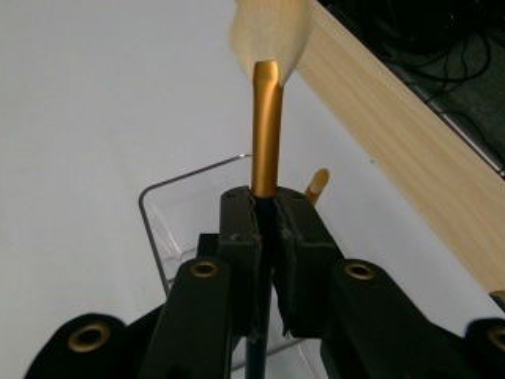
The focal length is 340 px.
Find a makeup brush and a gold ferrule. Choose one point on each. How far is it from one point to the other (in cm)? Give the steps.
Makeup brush: at (272, 21), depth: about 8.7 cm
Gold ferrule: at (267, 90), depth: about 9.0 cm
Gap in the image plane: about 1.7 cm
Depth gap = 9.0 - 8.7 = 0.3 cm
Straight-line distance = sqrt(gap in the image plane^2 + depth gap^2) = sqrt(1.7^2 + 0.3^2) = 1.7 cm
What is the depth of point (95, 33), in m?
0.364
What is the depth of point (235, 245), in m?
0.076
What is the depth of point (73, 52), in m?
0.353
